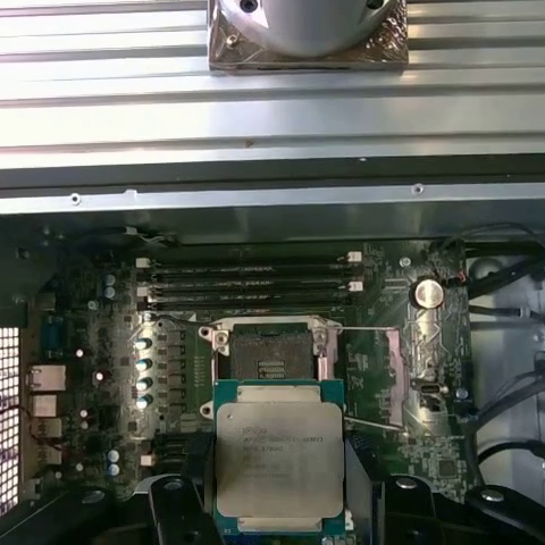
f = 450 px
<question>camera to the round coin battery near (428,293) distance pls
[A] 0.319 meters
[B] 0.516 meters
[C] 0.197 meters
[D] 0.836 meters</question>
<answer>[A]</answer>
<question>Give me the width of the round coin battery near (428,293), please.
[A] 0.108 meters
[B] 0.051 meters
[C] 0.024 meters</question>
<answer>[C]</answer>
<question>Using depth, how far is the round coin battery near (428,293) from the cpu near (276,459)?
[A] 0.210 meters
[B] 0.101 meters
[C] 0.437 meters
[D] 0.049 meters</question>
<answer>[A]</answer>
